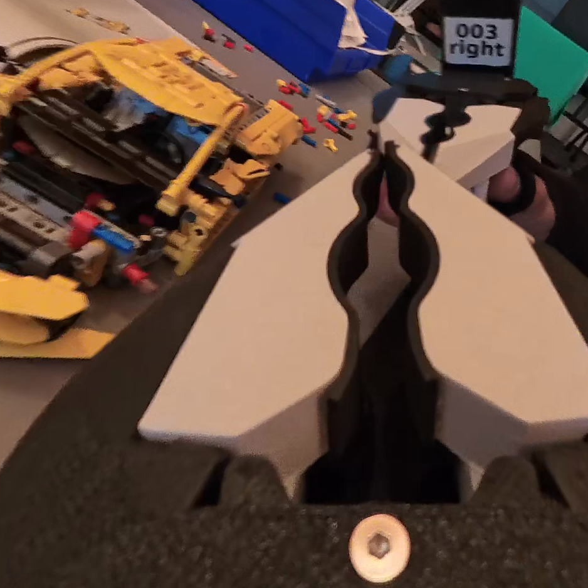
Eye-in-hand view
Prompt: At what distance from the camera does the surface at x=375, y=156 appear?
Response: About 4.7 inches from the camera.

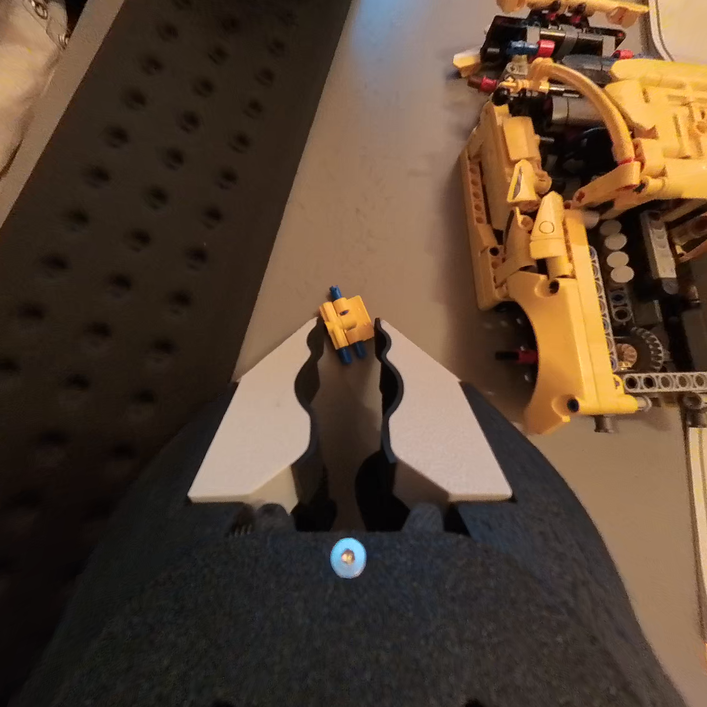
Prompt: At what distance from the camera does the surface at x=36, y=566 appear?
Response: About 4.1 inches from the camera.

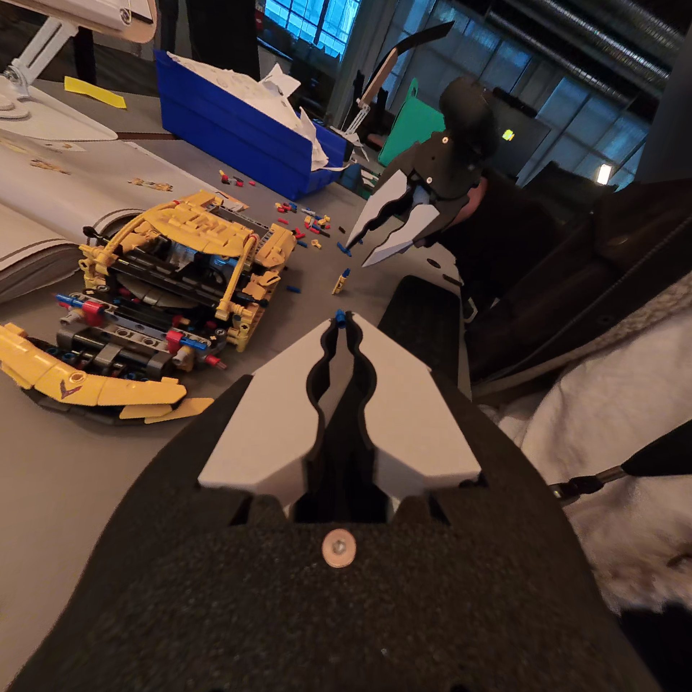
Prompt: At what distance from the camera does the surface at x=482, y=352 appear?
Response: About 14.4 inches from the camera.

